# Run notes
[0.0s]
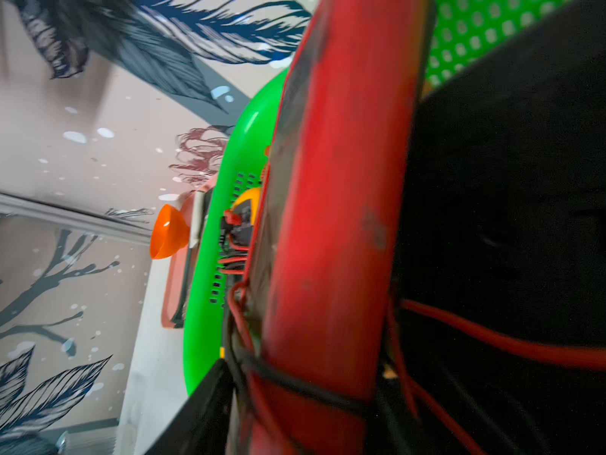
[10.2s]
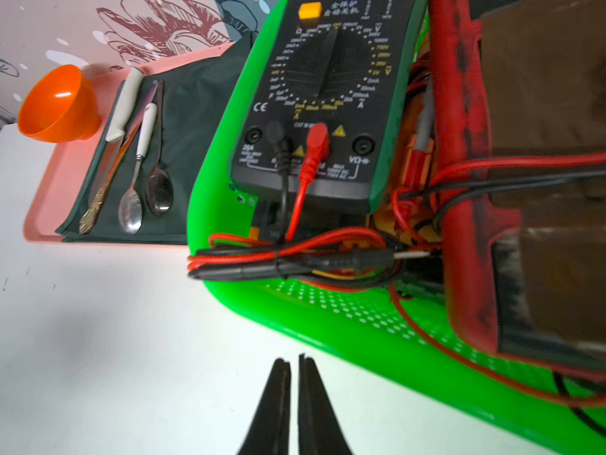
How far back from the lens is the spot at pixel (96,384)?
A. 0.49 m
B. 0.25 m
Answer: B. 0.25 m
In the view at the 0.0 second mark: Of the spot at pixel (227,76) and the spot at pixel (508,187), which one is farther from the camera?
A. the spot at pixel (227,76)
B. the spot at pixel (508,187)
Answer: A. the spot at pixel (227,76)
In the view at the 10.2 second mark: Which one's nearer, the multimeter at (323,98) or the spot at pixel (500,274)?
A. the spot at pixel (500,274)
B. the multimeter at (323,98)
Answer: A. the spot at pixel (500,274)
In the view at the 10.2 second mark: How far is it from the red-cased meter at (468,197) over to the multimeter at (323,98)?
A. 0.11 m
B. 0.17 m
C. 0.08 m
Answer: C. 0.08 m
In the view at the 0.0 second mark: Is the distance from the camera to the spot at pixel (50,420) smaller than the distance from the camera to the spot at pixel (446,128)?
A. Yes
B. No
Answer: B. No
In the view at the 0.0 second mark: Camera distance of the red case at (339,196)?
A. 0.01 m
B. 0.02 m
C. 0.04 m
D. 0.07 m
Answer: D. 0.07 m
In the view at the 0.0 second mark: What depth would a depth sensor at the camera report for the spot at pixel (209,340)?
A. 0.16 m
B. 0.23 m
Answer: B. 0.23 m
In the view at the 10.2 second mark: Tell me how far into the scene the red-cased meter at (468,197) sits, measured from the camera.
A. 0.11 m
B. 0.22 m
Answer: A. 0.11 m
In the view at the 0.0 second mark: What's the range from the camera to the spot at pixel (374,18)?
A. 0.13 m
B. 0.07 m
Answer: B. 0.07 m
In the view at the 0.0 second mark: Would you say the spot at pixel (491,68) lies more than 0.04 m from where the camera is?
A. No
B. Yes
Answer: B. Yes
